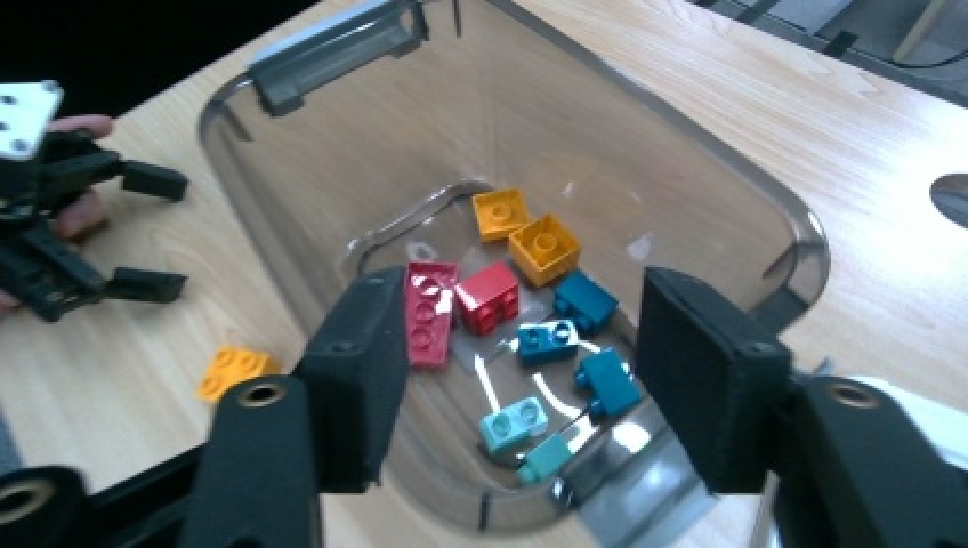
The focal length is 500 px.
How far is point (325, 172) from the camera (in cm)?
29.5
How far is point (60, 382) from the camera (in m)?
0.303
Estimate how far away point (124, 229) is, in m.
0.363
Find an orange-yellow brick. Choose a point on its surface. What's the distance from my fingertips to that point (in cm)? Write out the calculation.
Where the fingertips would meet: at (521, 311), depth: about 11.2 cm
Orange-yellow brick: at (240, 364), depth: about 27.5 cm
Ahead = object depth - fingertip depth = 27.5 - 11.2 = 16.3 cm
Right of the fingertips: about -14.3 cm
Down from the fingertips: about 4.1 cm
Total distance = sqrt(ahead^2 + right^2 + down^2) = sqrt(16.3^2 + (-14.3)^2 + 4.1^2) = 22.1 cm
